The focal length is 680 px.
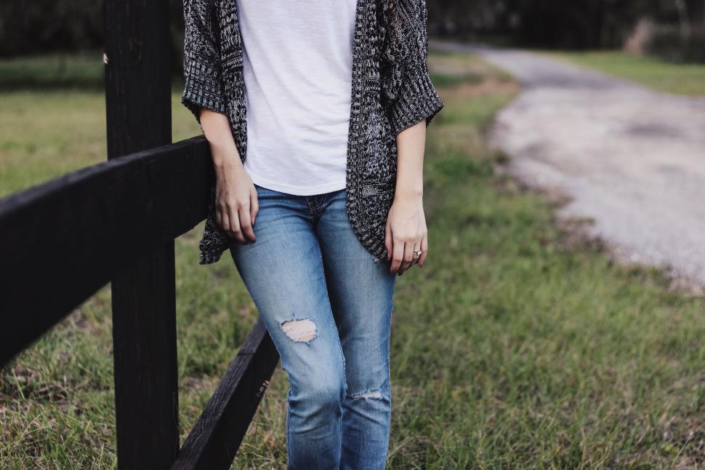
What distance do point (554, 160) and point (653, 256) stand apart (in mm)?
3444

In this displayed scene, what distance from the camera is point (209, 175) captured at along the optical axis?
1.67 m

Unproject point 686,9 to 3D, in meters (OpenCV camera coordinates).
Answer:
(18.13, -12.25, 36.94)

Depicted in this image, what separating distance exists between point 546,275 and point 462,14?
62.9ft

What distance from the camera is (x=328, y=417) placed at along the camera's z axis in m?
1.60

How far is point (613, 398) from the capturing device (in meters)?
2.70

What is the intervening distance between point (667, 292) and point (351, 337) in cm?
284

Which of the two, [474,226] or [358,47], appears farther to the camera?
[474,226]

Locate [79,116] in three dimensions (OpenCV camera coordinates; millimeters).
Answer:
(-4333, -1887, 10805)

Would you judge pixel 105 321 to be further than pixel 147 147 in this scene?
Yes

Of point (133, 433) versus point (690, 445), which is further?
point (690, 445)

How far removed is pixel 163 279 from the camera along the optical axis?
1.48 meters

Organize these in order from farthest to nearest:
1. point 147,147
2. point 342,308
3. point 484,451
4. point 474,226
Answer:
point 474,226
point 484,451
point 342,308
point 147,147

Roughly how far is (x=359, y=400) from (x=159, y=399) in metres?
0.49

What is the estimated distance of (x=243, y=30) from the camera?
5.25ft

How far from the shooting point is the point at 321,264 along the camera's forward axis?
1.66 metres

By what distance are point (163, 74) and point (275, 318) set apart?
593 mm

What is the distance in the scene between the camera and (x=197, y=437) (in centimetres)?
174

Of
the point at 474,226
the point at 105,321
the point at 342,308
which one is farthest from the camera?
the point at 474,226

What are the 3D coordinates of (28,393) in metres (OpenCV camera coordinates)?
(-1.18, 0.57, 2.47)

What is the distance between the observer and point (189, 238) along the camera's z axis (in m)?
4.73

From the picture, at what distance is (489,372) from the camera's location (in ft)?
9.62

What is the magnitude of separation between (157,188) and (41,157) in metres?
6.08
